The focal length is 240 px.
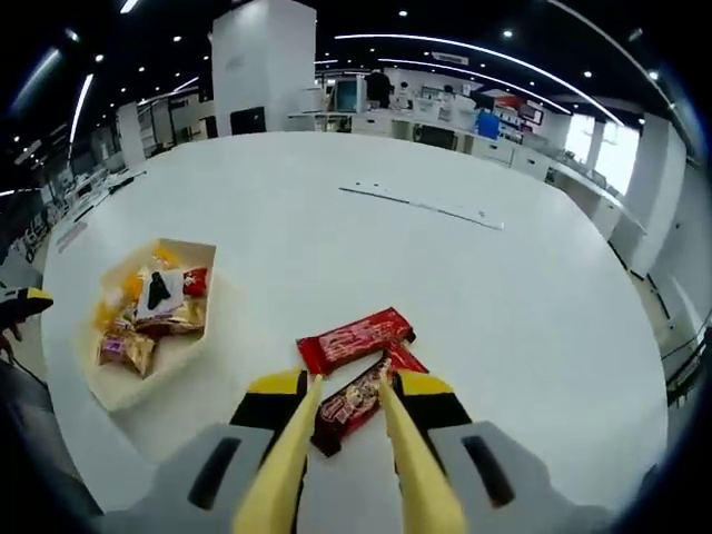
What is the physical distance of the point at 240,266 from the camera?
245mm

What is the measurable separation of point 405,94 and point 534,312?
6741mm

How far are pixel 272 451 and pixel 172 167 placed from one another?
1.03m

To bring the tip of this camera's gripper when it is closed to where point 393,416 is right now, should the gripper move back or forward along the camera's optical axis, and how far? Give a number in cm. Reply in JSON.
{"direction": "back", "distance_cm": 5.4}

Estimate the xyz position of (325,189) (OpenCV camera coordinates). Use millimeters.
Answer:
(-48, -145, 405)

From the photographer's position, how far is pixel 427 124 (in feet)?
5.73

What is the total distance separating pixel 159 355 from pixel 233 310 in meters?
0.09

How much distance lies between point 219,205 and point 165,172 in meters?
0.58

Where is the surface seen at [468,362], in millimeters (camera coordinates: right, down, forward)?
(96, 76, 166)

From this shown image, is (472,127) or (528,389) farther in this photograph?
(472,127)

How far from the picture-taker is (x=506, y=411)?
0.424ft

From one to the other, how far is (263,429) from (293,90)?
10.896 ft

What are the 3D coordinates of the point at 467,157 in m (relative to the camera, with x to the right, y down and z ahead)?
(0.432, -0.421, 0.727)

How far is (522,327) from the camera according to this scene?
0.19m

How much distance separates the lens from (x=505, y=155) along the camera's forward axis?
1599 mm

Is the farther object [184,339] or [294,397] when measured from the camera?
[184,339]

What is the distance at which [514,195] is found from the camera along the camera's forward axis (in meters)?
0.47

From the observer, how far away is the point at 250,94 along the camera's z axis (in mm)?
2031

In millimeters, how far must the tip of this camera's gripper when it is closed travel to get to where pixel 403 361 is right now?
43

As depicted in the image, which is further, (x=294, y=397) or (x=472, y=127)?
(x=472, y=127)

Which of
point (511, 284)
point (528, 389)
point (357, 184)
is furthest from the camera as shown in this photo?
point (357, 184)

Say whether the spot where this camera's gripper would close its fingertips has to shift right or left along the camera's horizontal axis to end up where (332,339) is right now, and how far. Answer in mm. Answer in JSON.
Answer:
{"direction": "left", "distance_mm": 26}

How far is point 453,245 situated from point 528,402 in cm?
21.3

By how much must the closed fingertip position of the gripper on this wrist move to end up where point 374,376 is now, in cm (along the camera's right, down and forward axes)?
(0.4, 1.8, 2.2)

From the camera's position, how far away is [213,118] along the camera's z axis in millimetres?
2430

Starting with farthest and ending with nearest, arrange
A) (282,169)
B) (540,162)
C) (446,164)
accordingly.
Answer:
(540,162), (446,164), (282,169)

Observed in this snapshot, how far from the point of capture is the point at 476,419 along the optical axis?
0.421 feet
